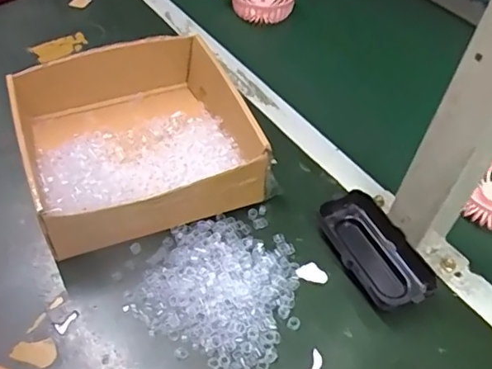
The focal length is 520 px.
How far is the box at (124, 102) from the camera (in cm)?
51.4
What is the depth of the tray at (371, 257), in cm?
44.4
